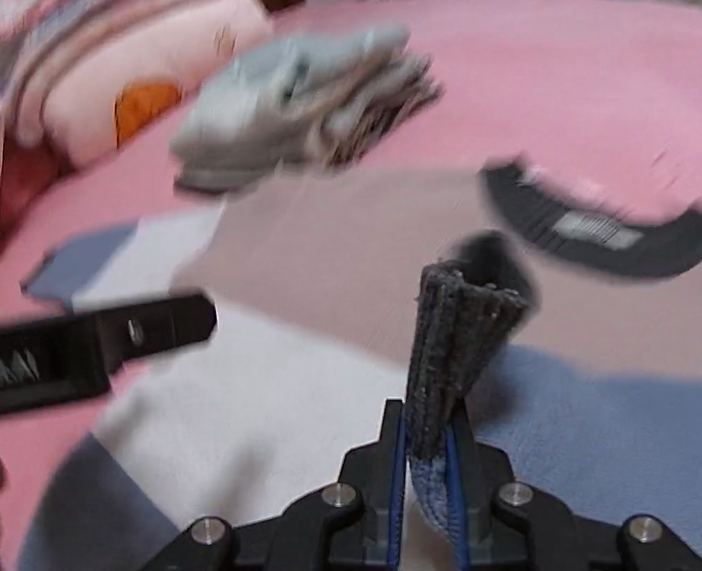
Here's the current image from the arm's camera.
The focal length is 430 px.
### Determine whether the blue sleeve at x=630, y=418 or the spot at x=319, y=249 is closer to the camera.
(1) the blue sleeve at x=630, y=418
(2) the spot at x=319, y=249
1

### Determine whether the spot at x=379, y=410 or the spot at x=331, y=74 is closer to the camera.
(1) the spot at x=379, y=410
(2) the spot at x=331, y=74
1

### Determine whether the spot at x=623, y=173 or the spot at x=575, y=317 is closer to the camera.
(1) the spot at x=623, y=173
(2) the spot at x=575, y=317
2

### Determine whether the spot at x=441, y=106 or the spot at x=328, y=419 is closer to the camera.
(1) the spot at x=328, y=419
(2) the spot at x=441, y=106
1

